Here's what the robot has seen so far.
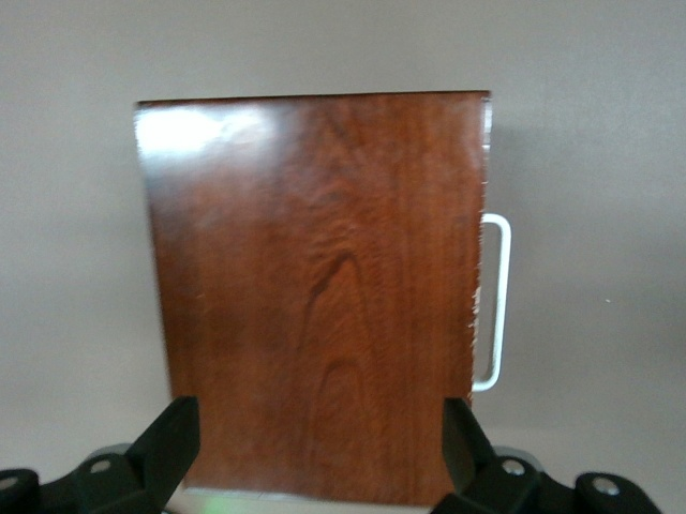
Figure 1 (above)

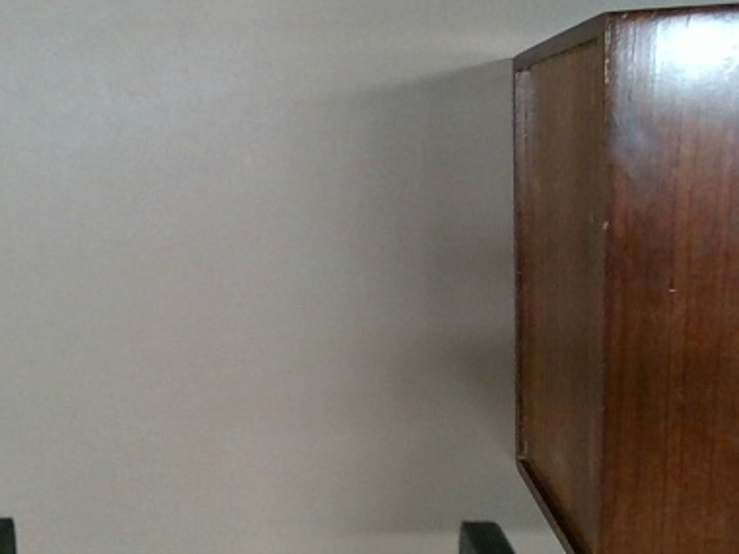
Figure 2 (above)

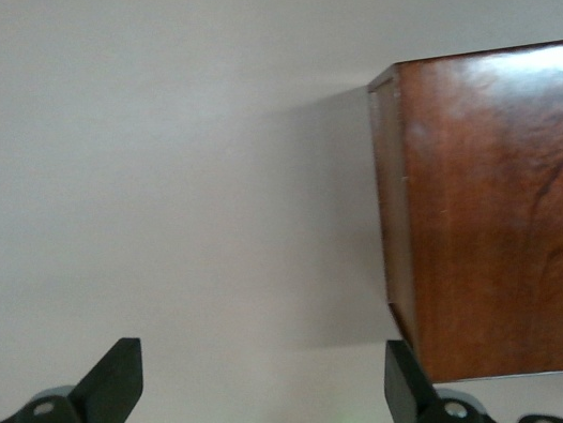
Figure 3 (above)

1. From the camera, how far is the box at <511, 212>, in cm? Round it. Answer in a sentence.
The estimated depth of the box at <511, 212> from the camera is 41 cm.
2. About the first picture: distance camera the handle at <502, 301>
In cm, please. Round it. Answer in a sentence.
The distance between the lens and the handle at <502, 301> is 53 cm.
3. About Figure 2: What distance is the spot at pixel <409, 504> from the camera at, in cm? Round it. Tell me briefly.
The spot at pixel <409, 504> sits 68 cm from the camera.
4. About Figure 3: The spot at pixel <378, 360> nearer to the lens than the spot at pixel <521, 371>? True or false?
False.
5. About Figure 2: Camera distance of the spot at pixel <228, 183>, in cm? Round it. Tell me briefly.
The spot at pixel <228, 183> sits 62 cm from the camera.
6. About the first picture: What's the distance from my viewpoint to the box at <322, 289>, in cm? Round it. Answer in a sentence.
The distance from the camera to the box at <322, 289> comes out to 33 cm.
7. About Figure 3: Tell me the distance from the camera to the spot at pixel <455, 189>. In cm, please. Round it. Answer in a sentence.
The distance between the lens and the spot at pixel <455, 189> is 41 cm.
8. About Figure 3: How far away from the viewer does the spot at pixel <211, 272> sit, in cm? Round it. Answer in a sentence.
The picture puts the spot at pixel <211, 272> at a depth of 68 cm.
